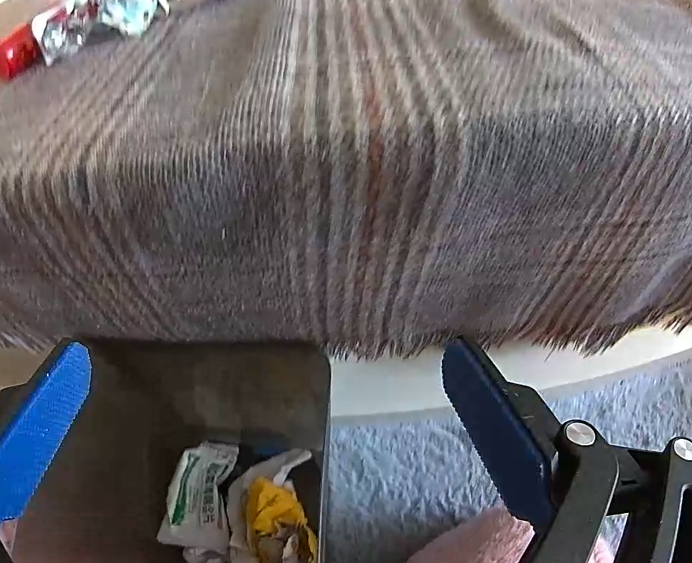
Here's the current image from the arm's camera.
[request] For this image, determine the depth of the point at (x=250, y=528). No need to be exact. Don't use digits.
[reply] thirty-five centimetres
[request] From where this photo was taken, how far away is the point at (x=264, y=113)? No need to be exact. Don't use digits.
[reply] fourteen centimetres
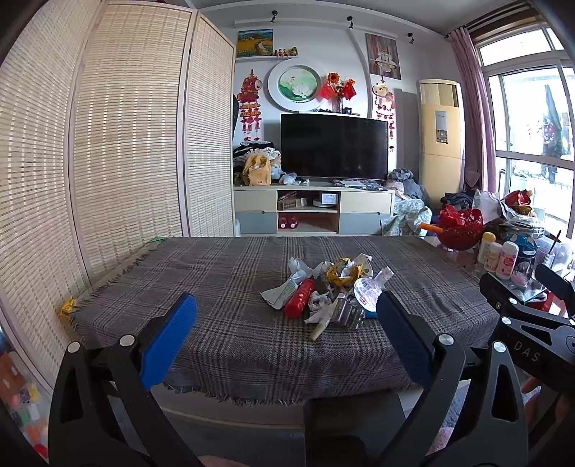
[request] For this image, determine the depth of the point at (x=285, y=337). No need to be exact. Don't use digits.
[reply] thirty-one centimetres
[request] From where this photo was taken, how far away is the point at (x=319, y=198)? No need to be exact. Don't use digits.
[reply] one hundred eighty-one centimetres
